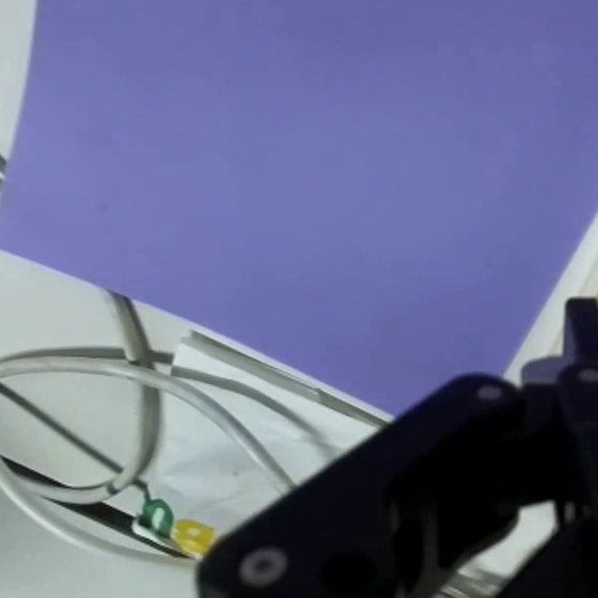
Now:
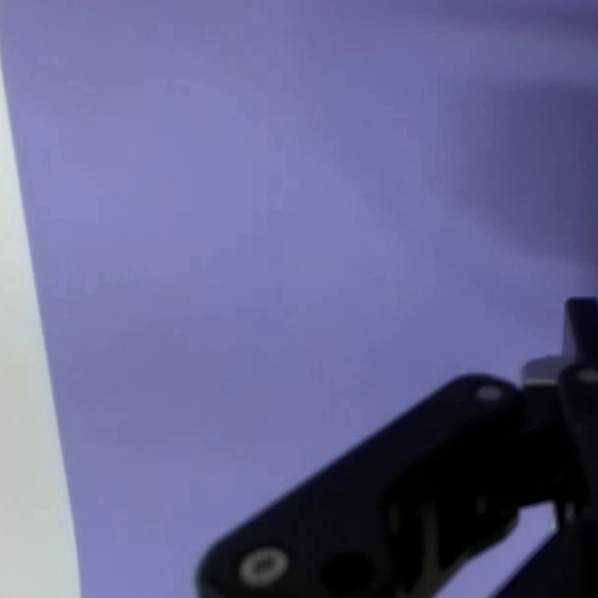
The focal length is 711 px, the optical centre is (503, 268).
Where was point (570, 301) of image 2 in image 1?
on the gripper
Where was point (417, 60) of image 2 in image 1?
out of view
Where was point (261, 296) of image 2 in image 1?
out of view
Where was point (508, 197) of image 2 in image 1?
out of view
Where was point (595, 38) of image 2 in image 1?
out of view
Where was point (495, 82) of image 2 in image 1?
out of view
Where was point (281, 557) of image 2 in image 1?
on the gripper
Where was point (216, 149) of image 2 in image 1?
out of view
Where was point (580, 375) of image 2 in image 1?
on the gripper
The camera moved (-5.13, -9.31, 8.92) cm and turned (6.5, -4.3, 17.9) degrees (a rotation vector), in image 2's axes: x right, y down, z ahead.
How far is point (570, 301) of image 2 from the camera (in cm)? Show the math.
Same point in image 1: it moves with the camera, so can't triangulate
Depth by eye ≈ 16.6 cm
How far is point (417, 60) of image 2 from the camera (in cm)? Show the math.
Same point in image 1: out of view, so can't triangulate
Depth by eye ≈ 17.6 cm
